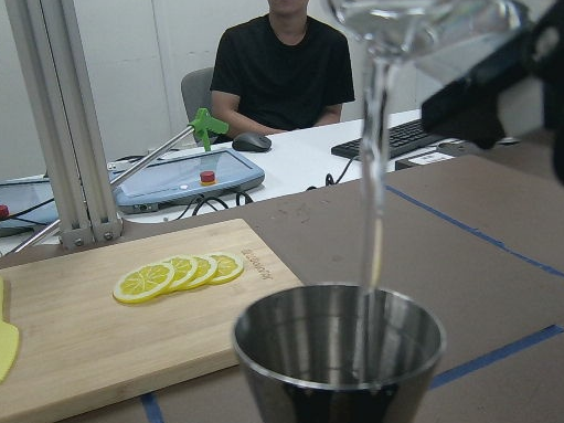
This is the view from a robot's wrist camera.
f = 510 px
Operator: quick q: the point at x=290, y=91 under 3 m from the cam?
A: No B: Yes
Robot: B
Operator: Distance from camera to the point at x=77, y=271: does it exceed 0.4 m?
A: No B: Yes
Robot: B
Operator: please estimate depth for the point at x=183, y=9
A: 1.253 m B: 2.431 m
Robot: B
